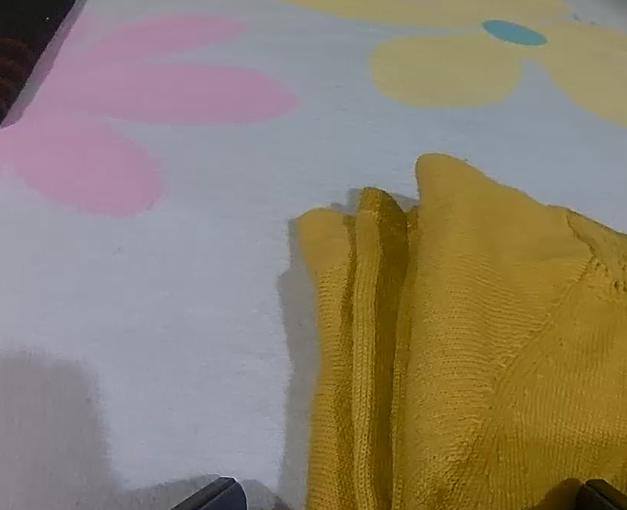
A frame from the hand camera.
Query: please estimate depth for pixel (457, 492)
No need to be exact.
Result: 117 millimetres.
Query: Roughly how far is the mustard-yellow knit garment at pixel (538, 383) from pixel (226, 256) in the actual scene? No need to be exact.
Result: 106 millimetres.
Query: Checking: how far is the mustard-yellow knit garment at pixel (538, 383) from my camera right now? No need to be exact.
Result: 138 millimetres.
